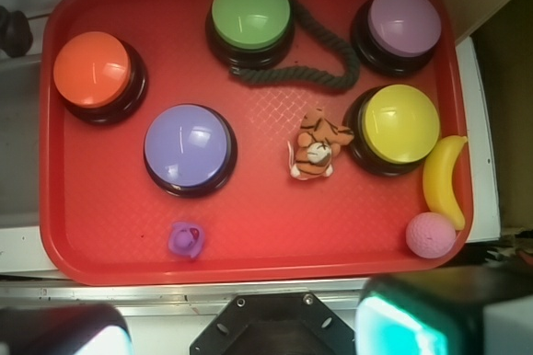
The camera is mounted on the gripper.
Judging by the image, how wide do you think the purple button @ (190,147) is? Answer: About 7.9 centimeters.
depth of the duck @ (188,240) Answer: It's 26.4 centimeters away.
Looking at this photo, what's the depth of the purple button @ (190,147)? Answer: About 25.4 centimeters from the camera.
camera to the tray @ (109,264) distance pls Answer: 27.9 centimeters or so.
